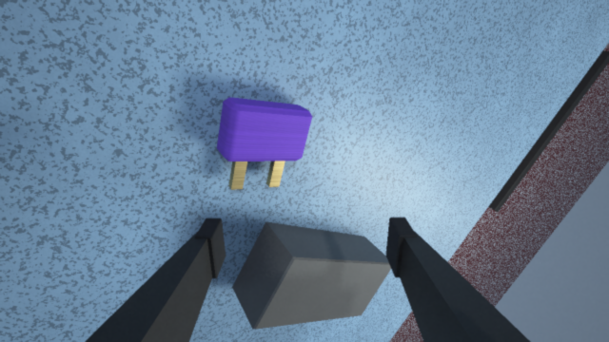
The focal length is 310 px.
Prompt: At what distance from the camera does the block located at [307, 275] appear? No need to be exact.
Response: 7 in.

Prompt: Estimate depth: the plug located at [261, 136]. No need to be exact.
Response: 6 in.

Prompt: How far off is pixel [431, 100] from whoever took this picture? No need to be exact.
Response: 9 in.

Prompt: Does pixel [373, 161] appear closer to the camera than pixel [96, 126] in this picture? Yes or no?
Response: No.

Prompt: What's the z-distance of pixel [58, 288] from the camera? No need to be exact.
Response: 6 in.

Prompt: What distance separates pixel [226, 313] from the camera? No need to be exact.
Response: 9 in.

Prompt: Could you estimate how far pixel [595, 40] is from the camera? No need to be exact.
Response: 13 in.

